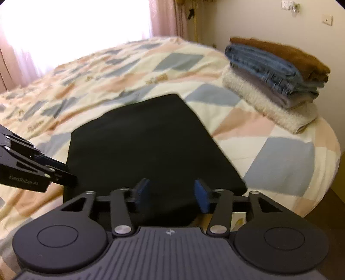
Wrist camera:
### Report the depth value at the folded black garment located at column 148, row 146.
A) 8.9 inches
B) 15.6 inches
A)

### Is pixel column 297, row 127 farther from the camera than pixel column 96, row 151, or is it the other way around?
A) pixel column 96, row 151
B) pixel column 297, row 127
B)

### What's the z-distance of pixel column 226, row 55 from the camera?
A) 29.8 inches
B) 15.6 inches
B)

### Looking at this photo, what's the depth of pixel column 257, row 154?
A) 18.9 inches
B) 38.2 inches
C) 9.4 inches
C)

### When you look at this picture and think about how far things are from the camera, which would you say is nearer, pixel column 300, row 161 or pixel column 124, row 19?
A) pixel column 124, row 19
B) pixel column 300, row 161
B)

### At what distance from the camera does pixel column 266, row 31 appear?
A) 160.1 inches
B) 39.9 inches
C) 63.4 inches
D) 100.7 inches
B)

